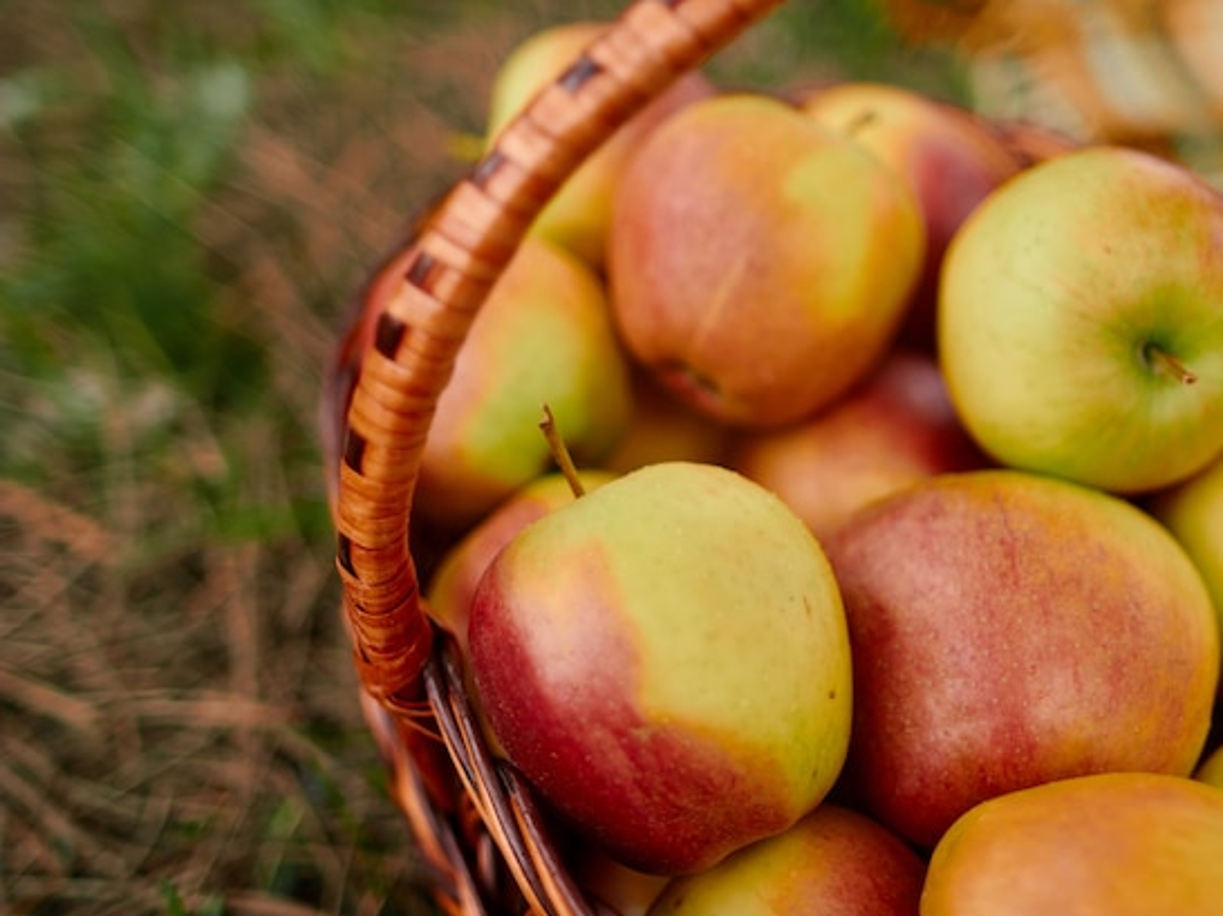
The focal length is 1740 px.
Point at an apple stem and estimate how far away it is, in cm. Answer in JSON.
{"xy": [561, 453], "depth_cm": 34.1}
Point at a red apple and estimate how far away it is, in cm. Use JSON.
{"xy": [1015, 646], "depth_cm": 33.4}
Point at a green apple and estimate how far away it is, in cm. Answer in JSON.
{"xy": [666, 666], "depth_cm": 30.9}
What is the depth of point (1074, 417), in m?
0.363
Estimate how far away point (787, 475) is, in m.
0.408
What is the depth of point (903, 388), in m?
0.416
